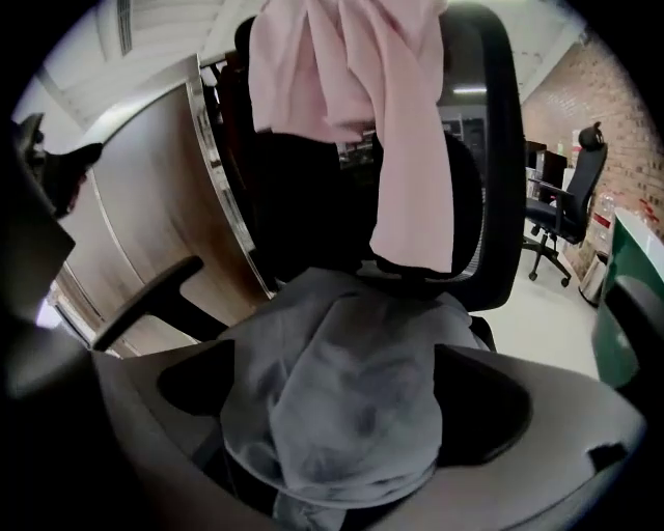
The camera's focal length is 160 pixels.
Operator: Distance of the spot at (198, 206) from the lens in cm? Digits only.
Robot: 26.9
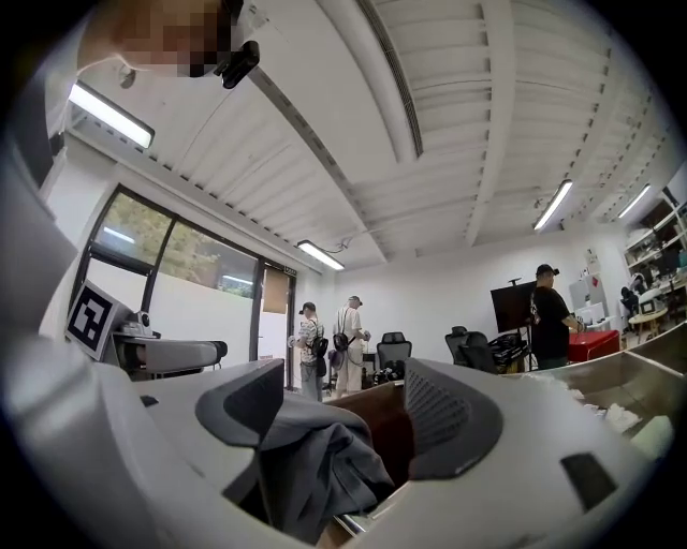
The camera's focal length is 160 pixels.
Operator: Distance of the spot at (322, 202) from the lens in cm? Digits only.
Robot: 210.5
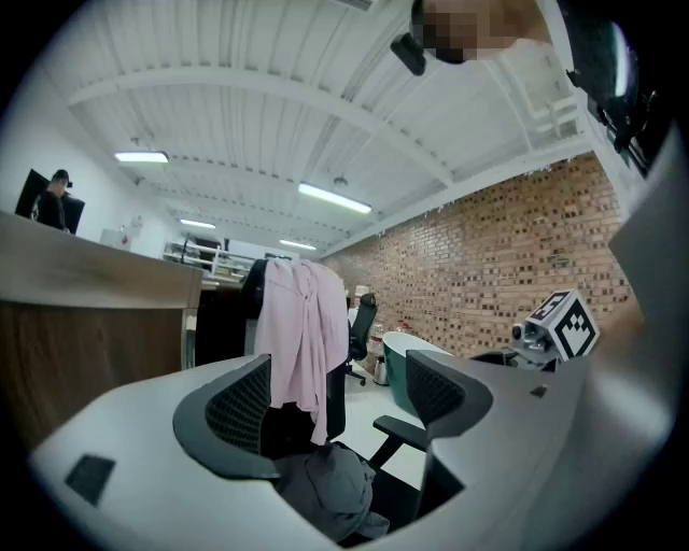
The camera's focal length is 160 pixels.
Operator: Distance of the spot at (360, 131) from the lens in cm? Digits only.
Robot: 154.9
